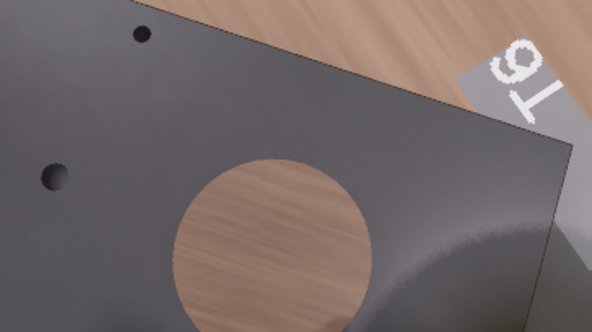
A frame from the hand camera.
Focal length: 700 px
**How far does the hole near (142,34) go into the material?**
~7 millimetres.

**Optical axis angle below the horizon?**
~82°.

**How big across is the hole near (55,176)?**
~7 millimetres.

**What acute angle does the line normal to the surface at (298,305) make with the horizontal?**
~90°.

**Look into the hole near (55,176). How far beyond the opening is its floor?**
~5 millimetres.

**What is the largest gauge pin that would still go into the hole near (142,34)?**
~4 millimetres.

